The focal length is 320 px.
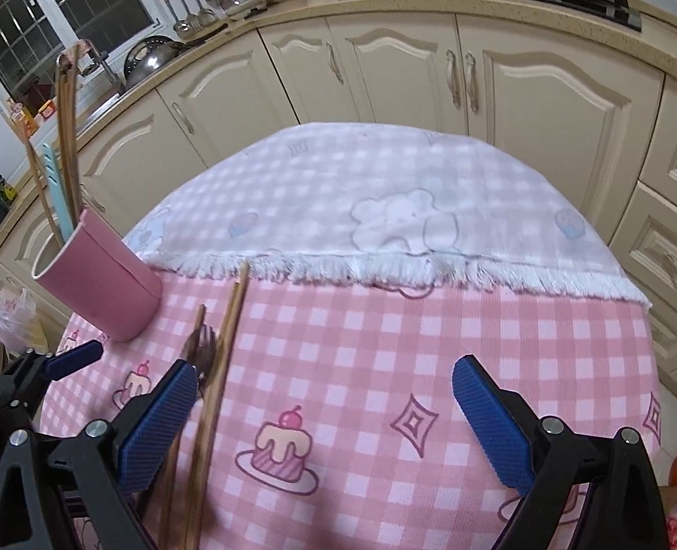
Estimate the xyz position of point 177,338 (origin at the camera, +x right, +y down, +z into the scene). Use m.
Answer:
(-0.130, 0.052, 0.234)

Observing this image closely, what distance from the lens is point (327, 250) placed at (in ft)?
0.770

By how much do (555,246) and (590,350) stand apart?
7.4cm

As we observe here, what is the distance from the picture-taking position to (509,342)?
0.163 m

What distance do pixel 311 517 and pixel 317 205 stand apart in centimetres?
23.1

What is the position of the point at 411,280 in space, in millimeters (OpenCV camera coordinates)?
(47, 3, 200)

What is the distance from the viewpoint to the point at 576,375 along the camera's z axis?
0.450ft

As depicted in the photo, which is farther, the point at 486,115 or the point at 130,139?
the point at 130,139

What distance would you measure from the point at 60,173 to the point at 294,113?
3.928 ft

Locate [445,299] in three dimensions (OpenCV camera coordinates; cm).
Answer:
(6.6, 1.5, 19.0)

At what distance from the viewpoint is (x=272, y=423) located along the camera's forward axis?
0.577ft

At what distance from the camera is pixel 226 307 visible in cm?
23.7

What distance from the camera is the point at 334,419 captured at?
168 millimetres

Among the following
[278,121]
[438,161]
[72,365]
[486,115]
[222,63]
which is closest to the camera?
[72,365]

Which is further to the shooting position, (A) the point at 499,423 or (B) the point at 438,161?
(B) the point at 438,161

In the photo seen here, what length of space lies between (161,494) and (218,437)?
69mm

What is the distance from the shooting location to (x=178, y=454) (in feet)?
0.576

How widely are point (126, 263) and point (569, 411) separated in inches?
13.14

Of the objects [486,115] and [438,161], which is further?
[486,115]

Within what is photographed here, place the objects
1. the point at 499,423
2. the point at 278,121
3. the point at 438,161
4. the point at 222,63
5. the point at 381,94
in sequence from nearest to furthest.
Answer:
1. the point at 499,423
2. the point at 438,161
3. the point at 381,94
4. the point at 222,63
5. the point at 278,121

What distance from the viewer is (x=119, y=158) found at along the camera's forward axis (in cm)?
85.0

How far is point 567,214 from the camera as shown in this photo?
0.190m

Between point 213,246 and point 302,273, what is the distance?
0.107 meters
